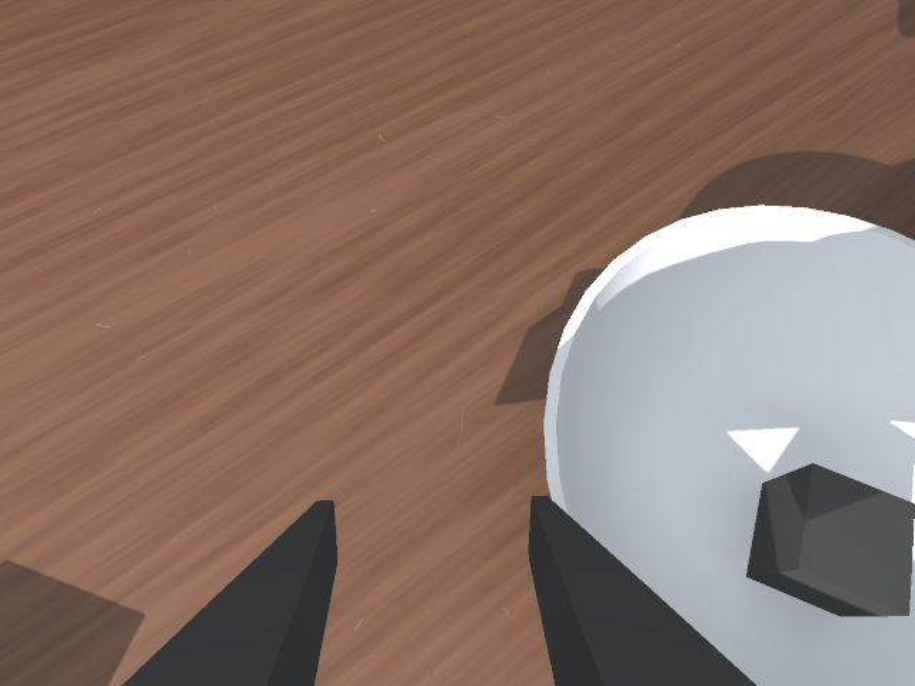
In the wrist camera frame, the gripper points at the block at column 834, row 543 by going down.
With respect to the gripper tips, the lateral displacement of the block at column 834, row 543 is 4.1 inches right.
To face the spot at pixel column 676, row 262 head-on, the hand should translate 3.0 inches right and 2.0 inches up.
